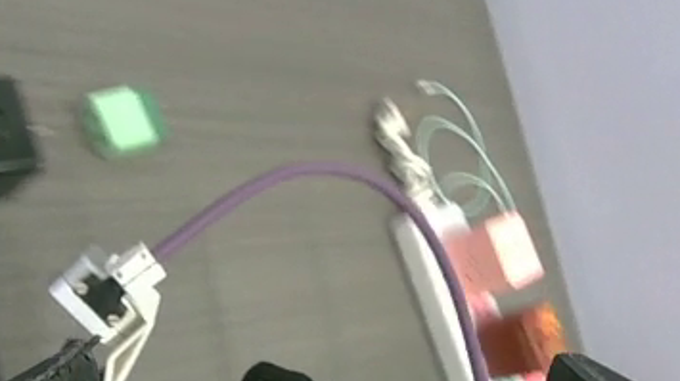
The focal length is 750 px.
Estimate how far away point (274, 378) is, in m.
0.346
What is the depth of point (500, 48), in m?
0.941
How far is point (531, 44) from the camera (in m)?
0.967
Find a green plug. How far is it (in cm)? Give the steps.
Location: (123, 123)
Opposite edges: (84, 129), (159, 111)
Apparent size = √((159 - 84)² + (129 - 111)²) = 77 px
True size ≈ 5.2 cm
Distance from the camera = focal length × true size / apparent size = 750 × 5.2 / 77 = 50.6 cm
